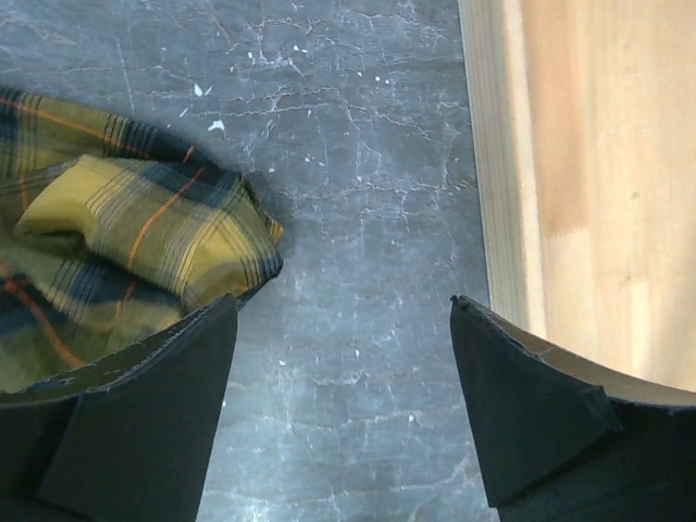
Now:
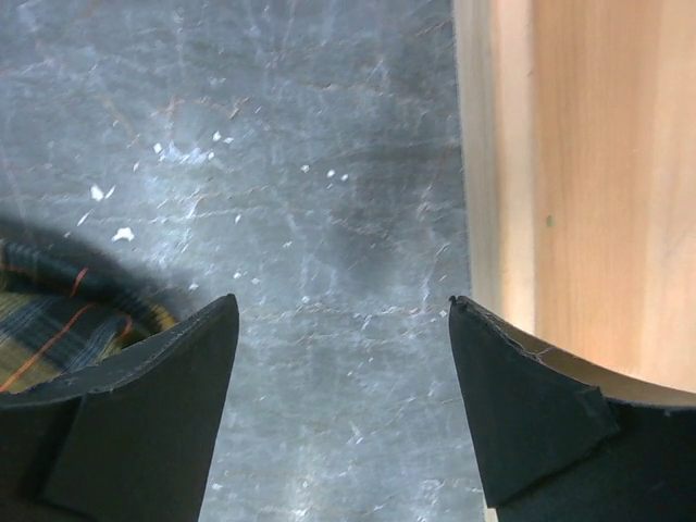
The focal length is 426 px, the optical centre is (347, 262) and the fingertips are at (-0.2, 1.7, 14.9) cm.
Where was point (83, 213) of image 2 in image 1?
[184, 107]
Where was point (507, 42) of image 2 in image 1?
out of view
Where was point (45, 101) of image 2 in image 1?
[162, 14]
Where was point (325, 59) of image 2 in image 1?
out of view
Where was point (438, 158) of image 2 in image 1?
[449, 69]
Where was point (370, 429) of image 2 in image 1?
[408, 292]
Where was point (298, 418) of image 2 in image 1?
[352, 286]
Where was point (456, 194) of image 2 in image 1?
[462, 96]
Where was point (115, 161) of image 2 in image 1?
[216, 64]
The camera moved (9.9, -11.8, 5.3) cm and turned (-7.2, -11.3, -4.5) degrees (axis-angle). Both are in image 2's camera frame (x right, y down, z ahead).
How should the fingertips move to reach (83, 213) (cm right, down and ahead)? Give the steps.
Match in image 1: (184, 107)
Lens distortion: small
With the camera's turn undone = (184, 107) rotated by (7.2, 11.3, 4.5) degrees = (283, 44)
Disparity in x = 283 − 83 = 200 px
Pixels from centre = 283 − 347 = -64 px
Depth = (focal length × move right − pixels from centre × move ahead) ÷ disparity = (426 × 9.9 − (-64) × 5.3) ÷ 200 = (4217.4 − (-339.2)) ÷ 200 = 4556.6 ÷ 200 = 22.8 cm
Right of the camera ≈ -14.3 cm
Down from the camera ≈ -2.6 cm
From the fingertips = (right, down, depth) − fingertips = (-14.3, -2.6, 22.8) − (-0.2, 1.7, 14.9) = (-14.1, -4.3, 7.9) cm
If I closed now, would that point be between the fingertips? no
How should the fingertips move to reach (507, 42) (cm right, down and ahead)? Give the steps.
Match in image 1: out of view, so can't triangulate
Estimated depth ≈ 15.5 cm
Right of the camera = (x − centre x) × depth ÷ focal length = (507 − 347) × 15.5 ÷ 426 = 5.8 cm
Down from the camera = (y − centre y) × depth ÷ focal length = (42 − 262) × 15.5 ÷ 426 = -8.0 cm
From the fingertips = (right, down, depth) − fingertips = (5.8, -8.0, 15.5) − (-0.2, 1.7, 14.9) = (6.0, -9.7, 0.6) cm
If I closed now, would that point be between the fingertips? no
